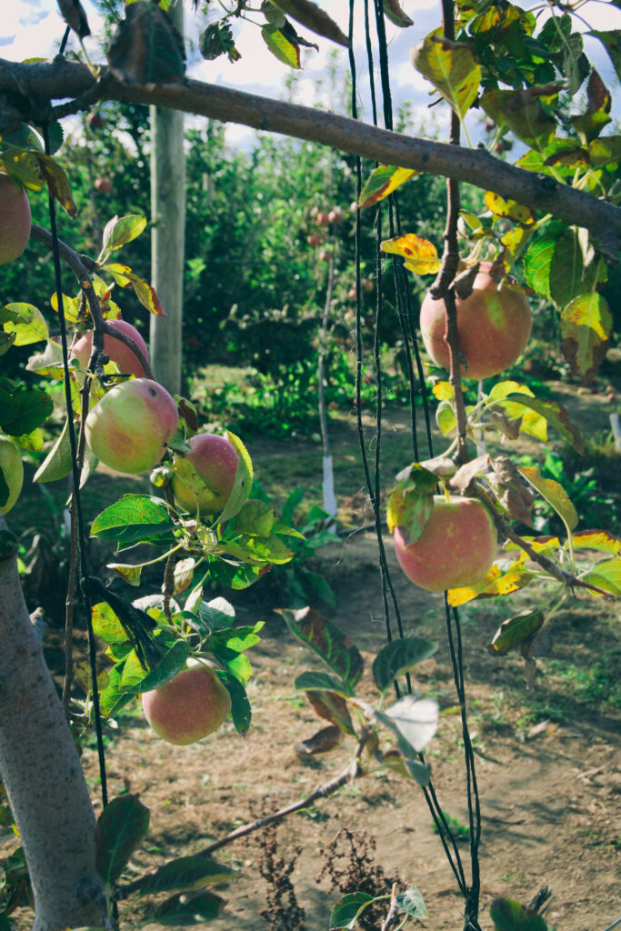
Operator: Please tell me the depth of the hanging black rope seen at <75, 486> as seen from the camera. I need it in inches.
Robot: 28.1
Operator: What gripper opening do I need for the yellowing leaf seen at <585, 334>? I need it in inches.
Robot: 1.3
Operator: I'm wondering whether the red apple seen at <480, 326> is less wide than 7 inches. Return a boolean.
Robot: True
